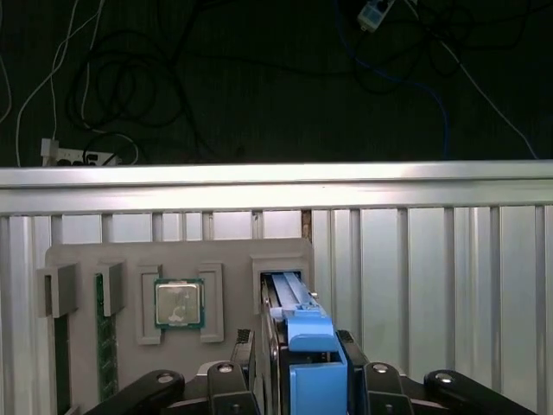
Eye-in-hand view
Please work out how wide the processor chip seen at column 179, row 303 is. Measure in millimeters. 36 mm
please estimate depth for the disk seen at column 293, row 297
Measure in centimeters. 17 cm
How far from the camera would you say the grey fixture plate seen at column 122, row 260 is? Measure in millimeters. 260 mm
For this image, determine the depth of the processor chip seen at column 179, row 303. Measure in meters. 0.25 m
